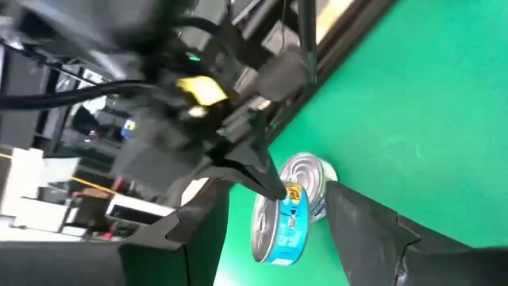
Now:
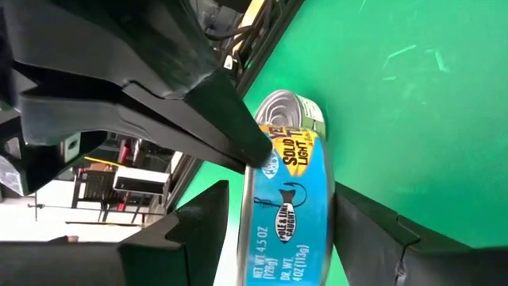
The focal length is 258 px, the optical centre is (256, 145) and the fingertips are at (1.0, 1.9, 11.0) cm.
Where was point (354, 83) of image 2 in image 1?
[361, 155]
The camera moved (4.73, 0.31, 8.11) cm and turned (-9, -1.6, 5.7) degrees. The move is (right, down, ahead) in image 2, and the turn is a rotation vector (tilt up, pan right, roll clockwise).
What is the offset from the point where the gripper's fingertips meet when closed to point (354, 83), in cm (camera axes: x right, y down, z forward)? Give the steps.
Same point in image 1: (361, 155)
Lens distortion: small
Without the rotation = (361, 155) rotated by (9, 1.6, -5.7) degrees = (369, 103)
Shift in y = 103 - 83 = 20 px
Pixels from centre = 103 - 145 = -42 px
Depth = (focal length * move down - pixels from centre * move ahead) / shift = (258 * 0.31 - (-42) * 8.11) / 20 = (79.98 - (-340.62)) / 20 = 420.6 / 20 = 21.0 cm
Right of the camera = (x - centre x) * depth / focal length = (354 - 256) * 21.0 / 258 = 8.0 cm
Down from the camera = (y - centre y) * depth / focal length = (83 - 145) * 21.0 / 258 = -5.0 cm
Offset = (right, down, depth) - fingertips = (8.0, -5.0, 21.0) - (1.0, 1.9, 11.0) = (7.0, -6.9, 10.0) cm
Between the fingers? no
